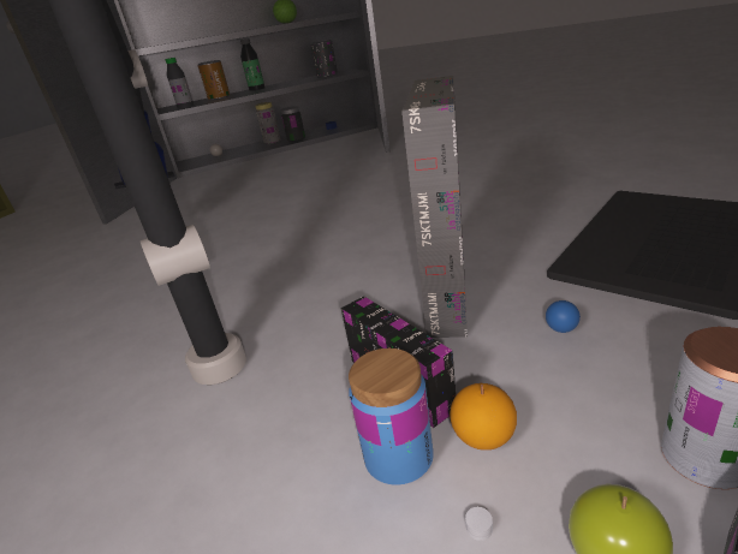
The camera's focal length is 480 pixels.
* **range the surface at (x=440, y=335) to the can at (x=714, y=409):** 0.310 meters
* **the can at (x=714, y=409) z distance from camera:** 0.352 meters
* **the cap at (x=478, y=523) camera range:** 0.381 meters
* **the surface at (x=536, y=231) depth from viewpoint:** 0.836 meters
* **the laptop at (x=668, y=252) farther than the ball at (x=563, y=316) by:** 0.123 meters
